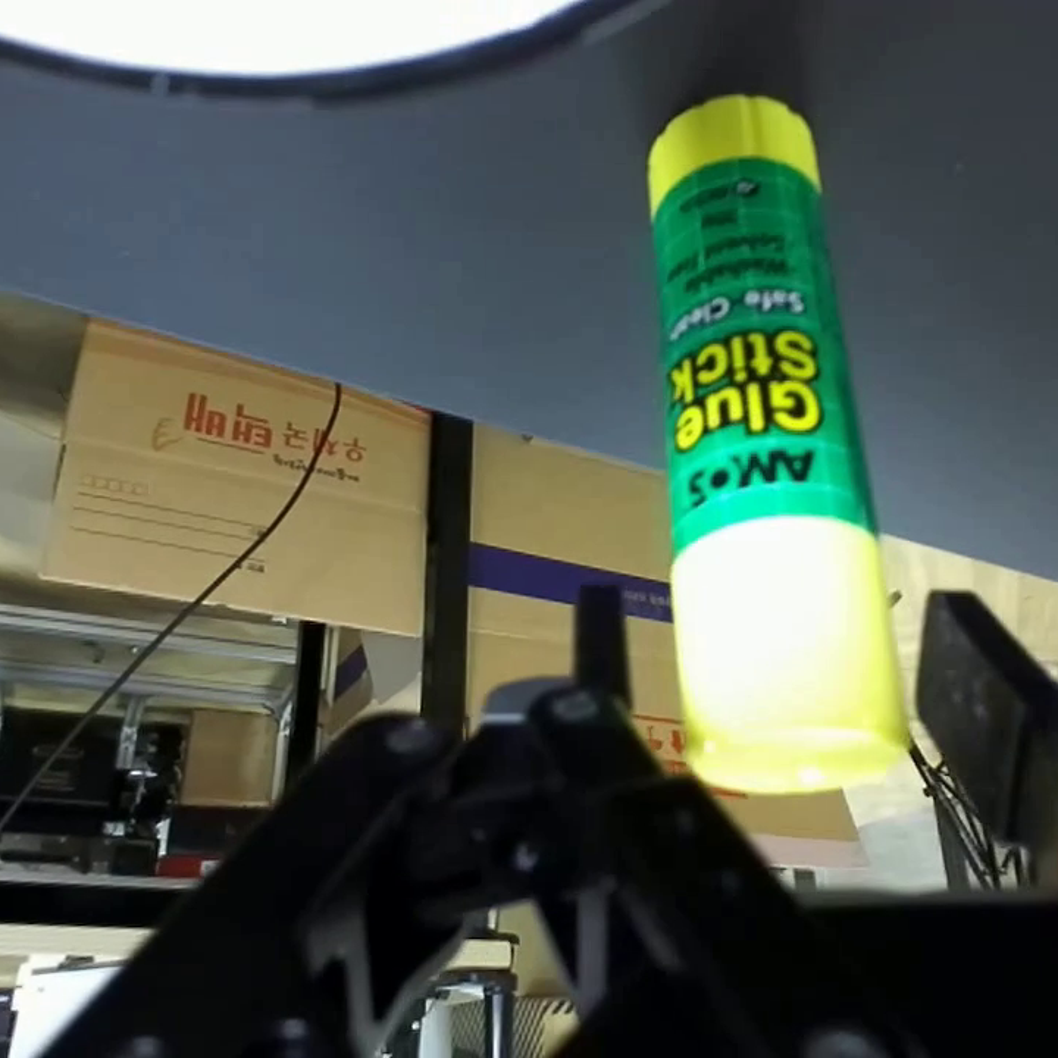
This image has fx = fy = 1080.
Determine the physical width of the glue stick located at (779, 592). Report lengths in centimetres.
approximately 2.9 centimetres
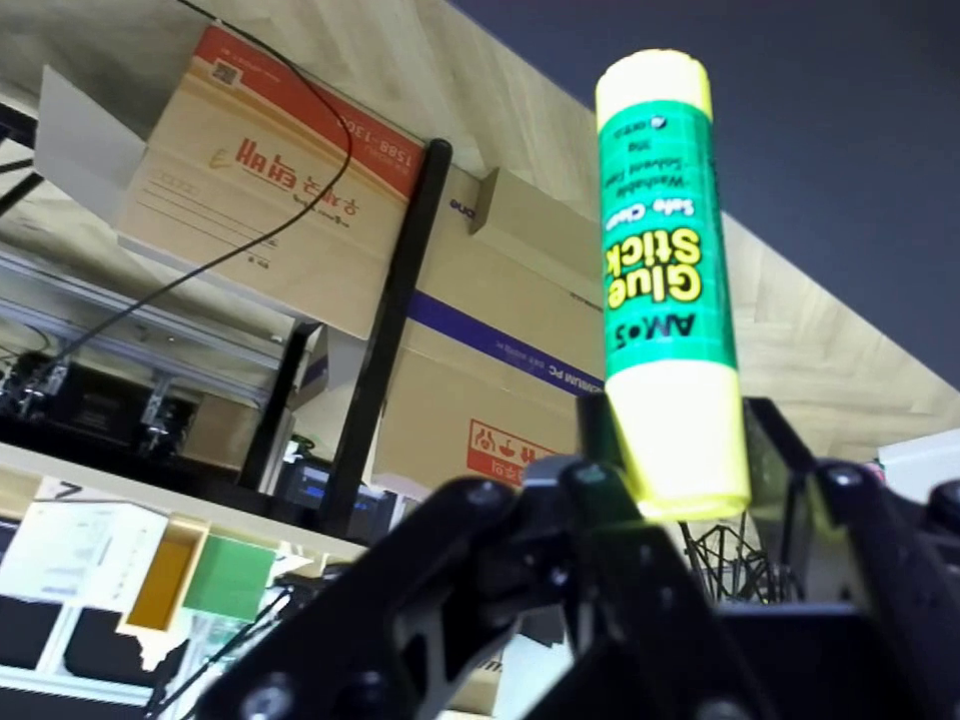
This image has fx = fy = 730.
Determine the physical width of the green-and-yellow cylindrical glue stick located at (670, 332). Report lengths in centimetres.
approximately 2.7 centimetres
